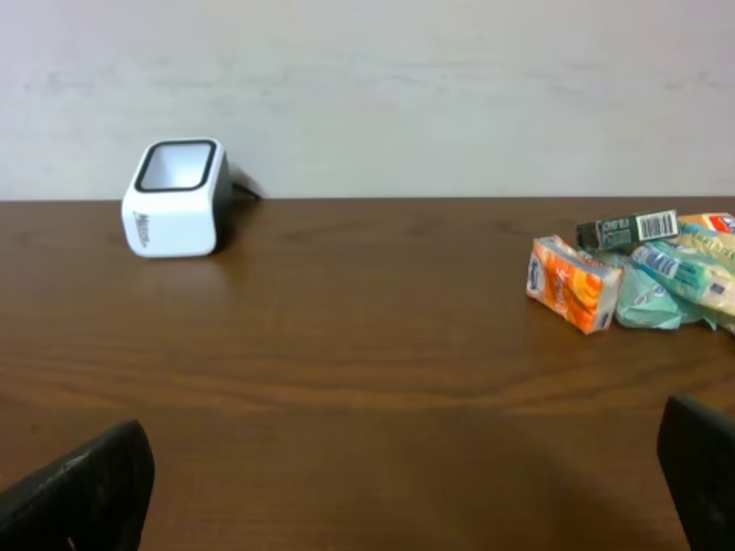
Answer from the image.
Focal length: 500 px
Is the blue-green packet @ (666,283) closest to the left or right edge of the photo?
Right
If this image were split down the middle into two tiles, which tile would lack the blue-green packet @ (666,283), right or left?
Left
